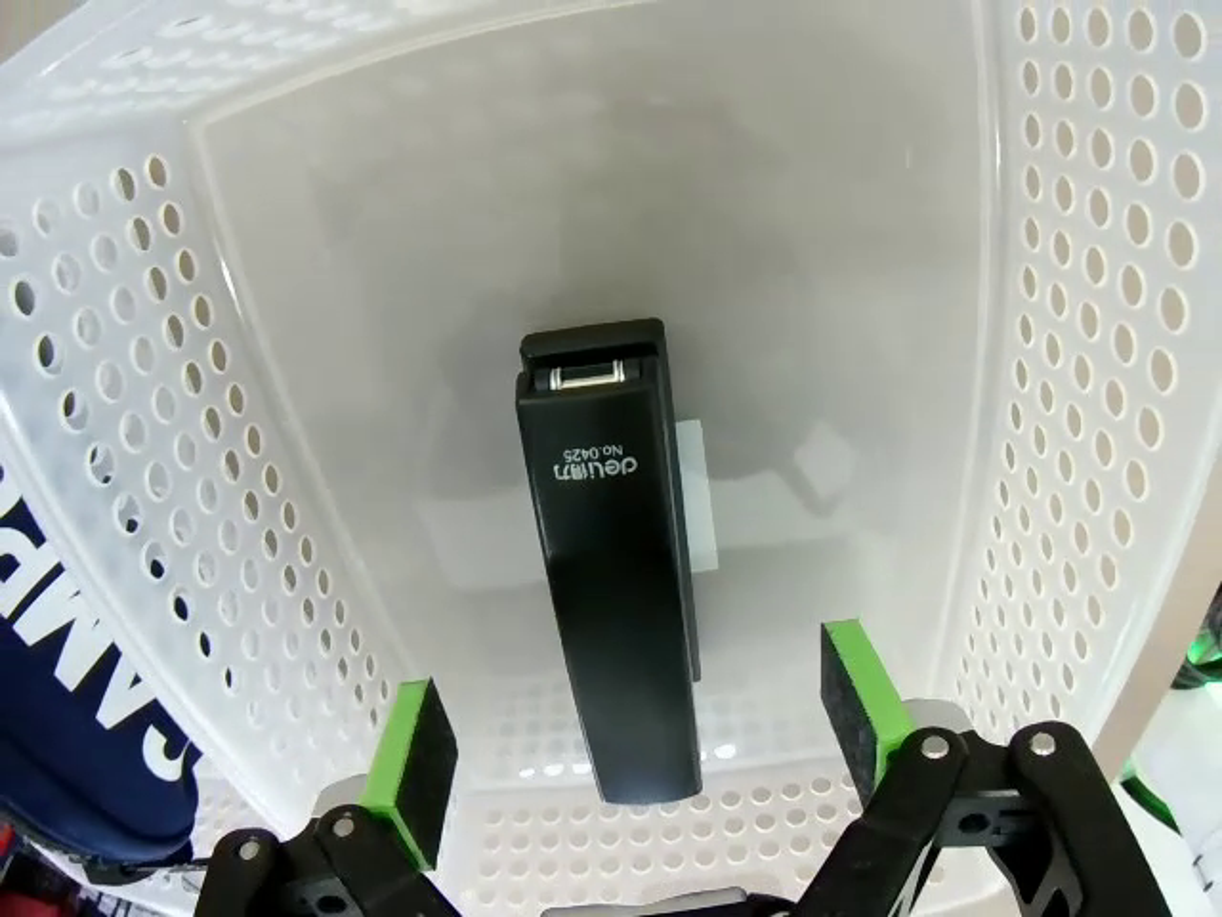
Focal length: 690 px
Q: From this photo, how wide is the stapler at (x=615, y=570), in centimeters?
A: 2.9 cm
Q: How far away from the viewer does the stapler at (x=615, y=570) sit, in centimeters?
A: 14.0 cm
